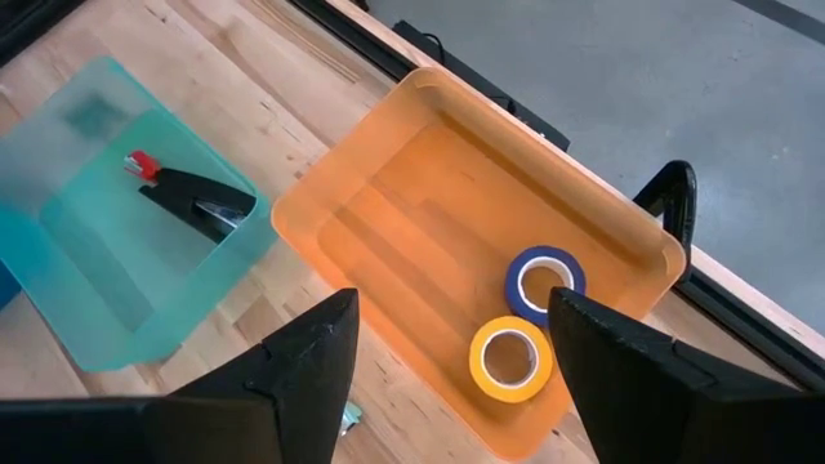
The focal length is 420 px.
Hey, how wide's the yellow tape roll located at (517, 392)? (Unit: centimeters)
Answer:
5.9
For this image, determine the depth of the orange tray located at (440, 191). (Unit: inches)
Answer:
15.1
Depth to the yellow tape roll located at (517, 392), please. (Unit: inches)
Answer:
11.8
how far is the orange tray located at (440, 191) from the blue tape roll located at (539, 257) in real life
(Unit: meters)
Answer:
0.108
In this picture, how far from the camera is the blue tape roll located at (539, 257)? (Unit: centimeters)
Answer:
33.3
